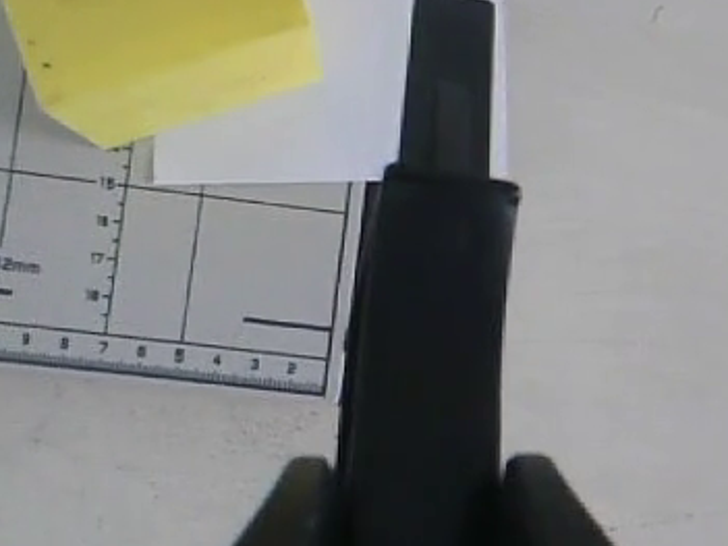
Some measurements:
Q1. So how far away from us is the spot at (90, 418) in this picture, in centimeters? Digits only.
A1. 31.5

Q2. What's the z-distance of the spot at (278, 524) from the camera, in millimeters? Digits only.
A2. 94

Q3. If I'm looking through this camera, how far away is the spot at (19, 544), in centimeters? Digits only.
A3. 31.4

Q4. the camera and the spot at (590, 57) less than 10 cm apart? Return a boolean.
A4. false

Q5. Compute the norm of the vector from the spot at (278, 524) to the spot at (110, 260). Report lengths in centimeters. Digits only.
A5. 19.6

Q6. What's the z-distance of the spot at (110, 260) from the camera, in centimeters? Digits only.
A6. 27.9

